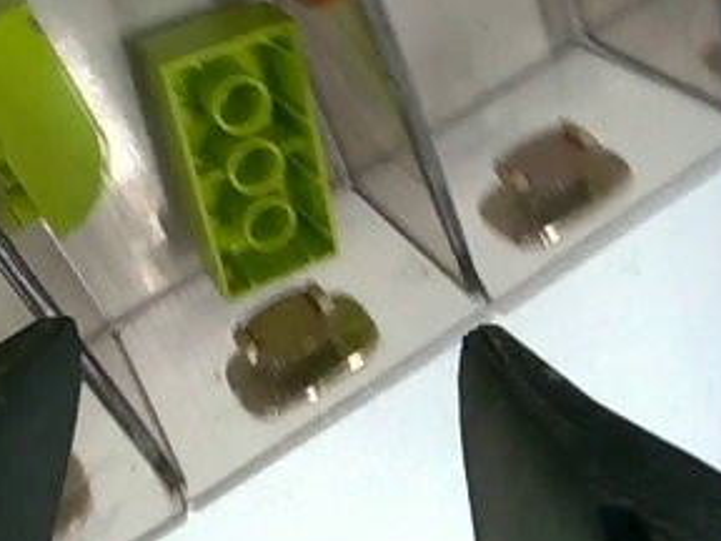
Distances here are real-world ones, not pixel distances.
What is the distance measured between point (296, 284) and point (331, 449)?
0.091 m

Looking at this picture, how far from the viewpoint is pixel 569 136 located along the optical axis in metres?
0.252

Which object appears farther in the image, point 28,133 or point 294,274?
point 294,274

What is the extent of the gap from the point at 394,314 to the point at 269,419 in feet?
0.122

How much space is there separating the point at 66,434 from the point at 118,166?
10.3 cm

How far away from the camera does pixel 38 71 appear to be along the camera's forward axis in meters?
0.178

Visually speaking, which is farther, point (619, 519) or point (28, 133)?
point (28, 133)

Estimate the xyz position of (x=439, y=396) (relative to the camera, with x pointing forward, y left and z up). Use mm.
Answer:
(330, -26, -42)

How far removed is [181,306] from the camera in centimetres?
25.4

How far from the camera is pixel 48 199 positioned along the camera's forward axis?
0.192m

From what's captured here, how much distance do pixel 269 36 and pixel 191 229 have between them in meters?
0.059

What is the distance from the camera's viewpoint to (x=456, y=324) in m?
0.217

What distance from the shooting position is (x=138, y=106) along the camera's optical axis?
22.7 cm

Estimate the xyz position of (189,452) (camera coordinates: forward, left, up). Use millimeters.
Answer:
(215, 38, -40)

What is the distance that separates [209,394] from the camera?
0.228 metres

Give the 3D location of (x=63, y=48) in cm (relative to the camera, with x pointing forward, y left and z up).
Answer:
(21.1, 6.6, 4.9)

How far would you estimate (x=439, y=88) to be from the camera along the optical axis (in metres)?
0.266

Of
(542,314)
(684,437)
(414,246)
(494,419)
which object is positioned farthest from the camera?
(684,437)

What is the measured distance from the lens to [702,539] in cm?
7.3

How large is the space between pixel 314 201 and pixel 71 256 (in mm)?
61

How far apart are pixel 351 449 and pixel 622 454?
0.232 m

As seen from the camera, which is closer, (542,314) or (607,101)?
(607,101)

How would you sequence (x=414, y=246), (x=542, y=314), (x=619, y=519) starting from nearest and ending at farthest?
(x=619, y=519)
(x=414, y=246)
(x=542, y=314)
